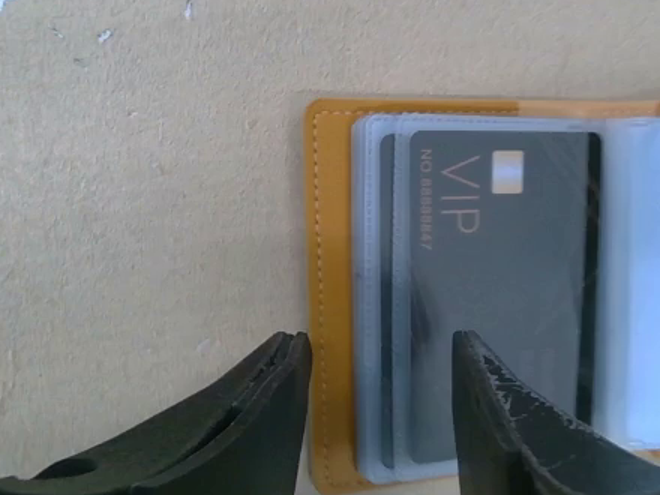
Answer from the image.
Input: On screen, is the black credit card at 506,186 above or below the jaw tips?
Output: above
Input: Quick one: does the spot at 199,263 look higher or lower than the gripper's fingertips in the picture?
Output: higher
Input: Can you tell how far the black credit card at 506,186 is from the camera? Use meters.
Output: 0.163 m
